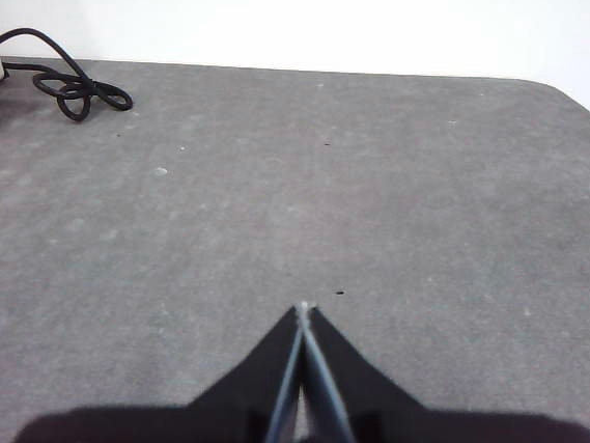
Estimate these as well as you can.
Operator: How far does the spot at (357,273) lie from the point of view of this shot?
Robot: approximately 12.9 inches
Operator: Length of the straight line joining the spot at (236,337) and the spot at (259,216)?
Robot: approximately 5.1 inches
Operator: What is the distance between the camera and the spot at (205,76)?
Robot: approximately 27.3 inches
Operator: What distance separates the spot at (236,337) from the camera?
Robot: approximately 10.9 inches
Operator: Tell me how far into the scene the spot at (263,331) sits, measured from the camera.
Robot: approximately 11.0 inches
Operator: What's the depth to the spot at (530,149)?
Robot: approximately 20.5 inches
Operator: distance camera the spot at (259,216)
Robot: approximately 15.1 inches
